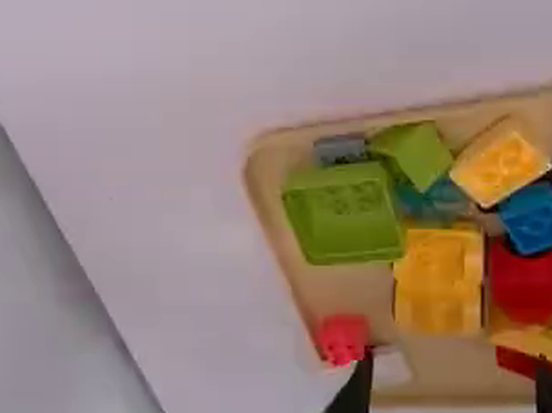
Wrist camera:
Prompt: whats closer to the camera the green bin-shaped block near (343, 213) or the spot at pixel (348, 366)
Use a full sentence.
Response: Out of the green bin-shaped block near (343, 213) and the spot at pixel (348, 366), closest to the camera is the green bin-shaped block near (343, 213).

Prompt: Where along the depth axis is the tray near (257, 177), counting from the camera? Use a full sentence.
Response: The z-distance from the camera to the tray near (257, 177) is 0.48 meters.

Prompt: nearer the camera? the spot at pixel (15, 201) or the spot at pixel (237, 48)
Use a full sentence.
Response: Of the two, the spot at pixel (15, 201) and the spot at pixel (237, 48), the one nearest the camera is the spot at pixel (237, 48).

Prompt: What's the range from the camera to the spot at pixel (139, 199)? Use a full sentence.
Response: From the lens, the spot at pixel (139, 199) is about 0.52 meters away.

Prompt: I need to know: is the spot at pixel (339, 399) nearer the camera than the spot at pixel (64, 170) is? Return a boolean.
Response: True

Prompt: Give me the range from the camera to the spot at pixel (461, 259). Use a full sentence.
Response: In this image, the depth of the spot at pixel (461, 259) is roughly 0.46 meters.

